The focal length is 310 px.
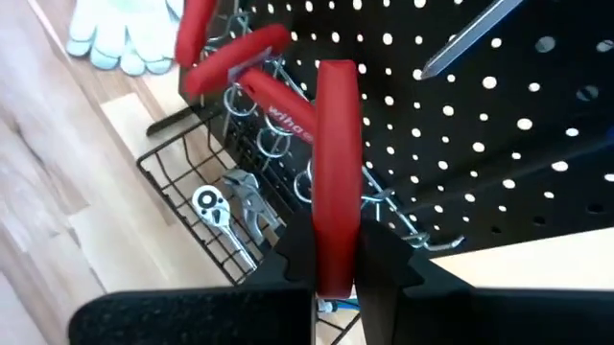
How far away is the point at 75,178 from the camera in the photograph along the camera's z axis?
0.339 metres

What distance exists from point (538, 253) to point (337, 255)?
485 millimetres

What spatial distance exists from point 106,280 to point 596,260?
58.1 cm

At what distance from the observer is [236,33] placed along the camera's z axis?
0.807ft

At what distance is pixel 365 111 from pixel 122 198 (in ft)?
0.983

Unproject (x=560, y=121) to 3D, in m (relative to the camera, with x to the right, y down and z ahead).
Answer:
(0.107, -0.023, 0.131)

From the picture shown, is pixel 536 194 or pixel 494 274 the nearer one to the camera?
pixel 536 194

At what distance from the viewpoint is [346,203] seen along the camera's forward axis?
0.088 m

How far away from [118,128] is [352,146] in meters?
0.380

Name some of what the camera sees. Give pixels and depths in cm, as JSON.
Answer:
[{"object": "ratchet wrench", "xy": [213, 205], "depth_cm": 34.8}]

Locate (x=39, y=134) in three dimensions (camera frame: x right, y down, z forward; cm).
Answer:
(-30.1, -4.4, 34.0)

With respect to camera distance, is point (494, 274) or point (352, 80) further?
point (494, 274)

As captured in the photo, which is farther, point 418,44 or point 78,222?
point 78,222

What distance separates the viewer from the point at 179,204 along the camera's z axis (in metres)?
0.372

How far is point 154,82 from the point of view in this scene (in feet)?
1.355

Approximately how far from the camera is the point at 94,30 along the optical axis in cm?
39.1

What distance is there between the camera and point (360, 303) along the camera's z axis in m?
0.091

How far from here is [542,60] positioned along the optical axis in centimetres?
12.5
